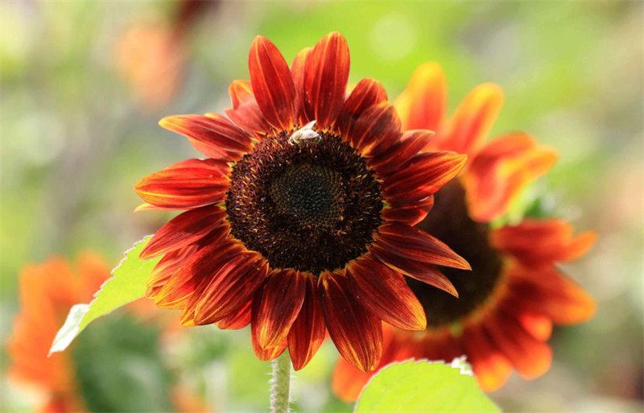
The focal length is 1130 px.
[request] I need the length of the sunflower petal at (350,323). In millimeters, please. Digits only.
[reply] 40
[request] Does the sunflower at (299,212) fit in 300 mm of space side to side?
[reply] Yep
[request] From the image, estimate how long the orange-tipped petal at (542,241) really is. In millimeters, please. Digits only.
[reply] 52
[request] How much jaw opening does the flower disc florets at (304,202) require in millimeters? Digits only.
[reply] 58
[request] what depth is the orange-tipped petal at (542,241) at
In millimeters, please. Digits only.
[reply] 573
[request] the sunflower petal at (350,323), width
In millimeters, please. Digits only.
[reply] 17
